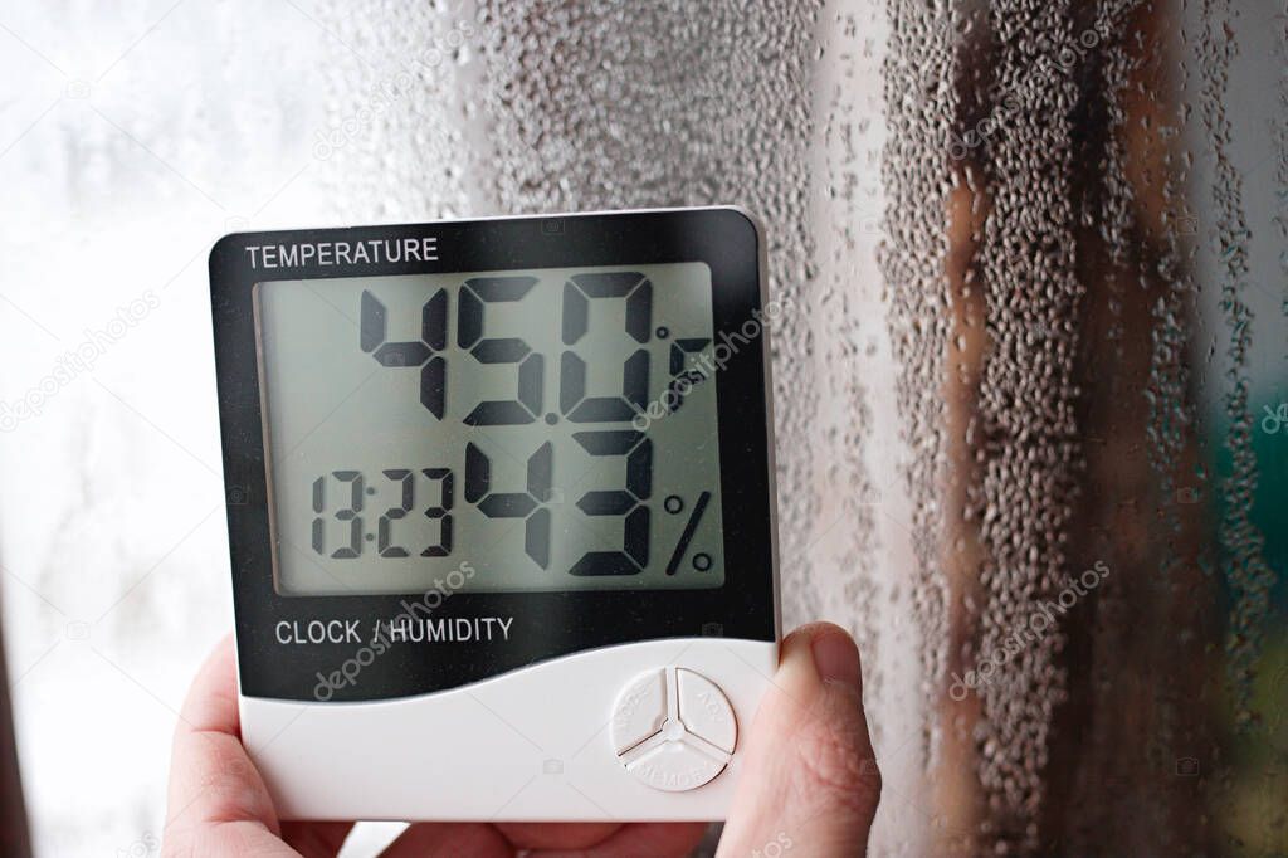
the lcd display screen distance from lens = 288 millimeters
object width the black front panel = 103 millimeters
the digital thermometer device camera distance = 289 millimeters
